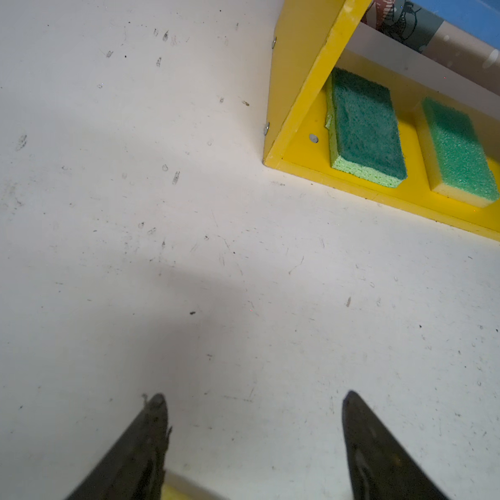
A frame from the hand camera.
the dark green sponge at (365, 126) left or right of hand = right
